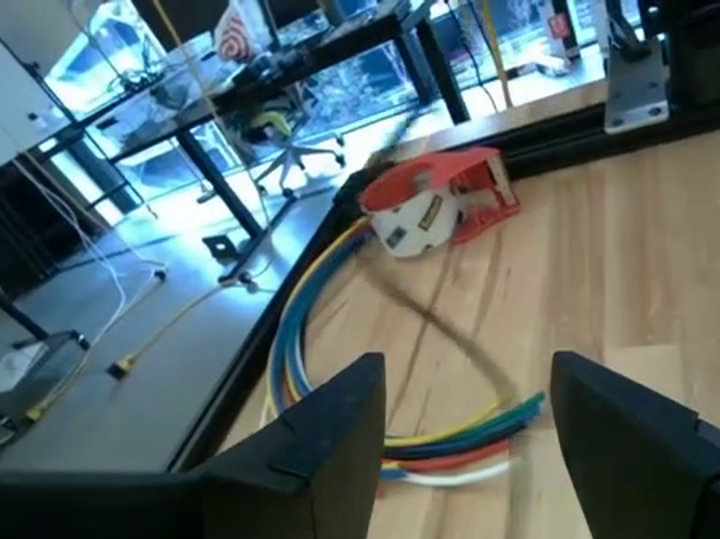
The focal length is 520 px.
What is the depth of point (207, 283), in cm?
282.6
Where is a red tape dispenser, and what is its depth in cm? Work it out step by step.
Pixel: (440, 197)
Endpoints: (371, 225), (505, 176)
Size in the image = √((505 − 371)² + (225 − 176)²) = 143 px
Real size ≈ 12.1 cm
Distance from the camera = focal length × real size ÷ size in the image = 520 × 12.1 ÷ 143 = 44.0 cm
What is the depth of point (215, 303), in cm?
257.7
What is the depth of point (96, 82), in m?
3.604
